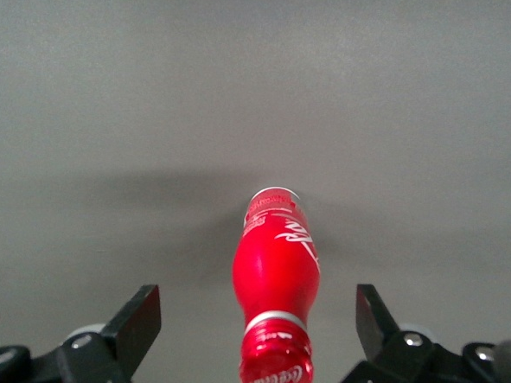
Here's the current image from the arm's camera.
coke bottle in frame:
Yes
